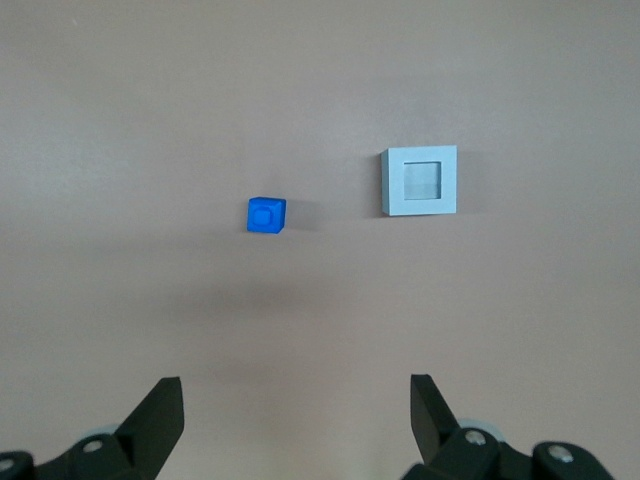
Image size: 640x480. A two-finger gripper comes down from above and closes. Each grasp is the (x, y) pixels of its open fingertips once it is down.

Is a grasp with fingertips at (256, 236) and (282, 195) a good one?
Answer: Yes

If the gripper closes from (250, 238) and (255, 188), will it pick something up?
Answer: Yes

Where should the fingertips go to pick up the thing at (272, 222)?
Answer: [[244, 214], [289, 215]]

